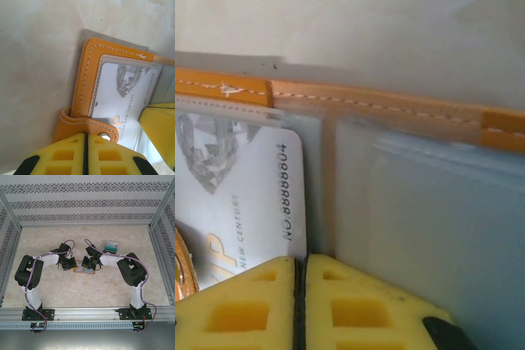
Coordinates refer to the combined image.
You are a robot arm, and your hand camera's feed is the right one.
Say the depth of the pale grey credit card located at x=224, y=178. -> 9.7 cm
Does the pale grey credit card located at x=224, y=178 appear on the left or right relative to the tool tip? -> left
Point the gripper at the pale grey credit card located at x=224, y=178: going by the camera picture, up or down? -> up
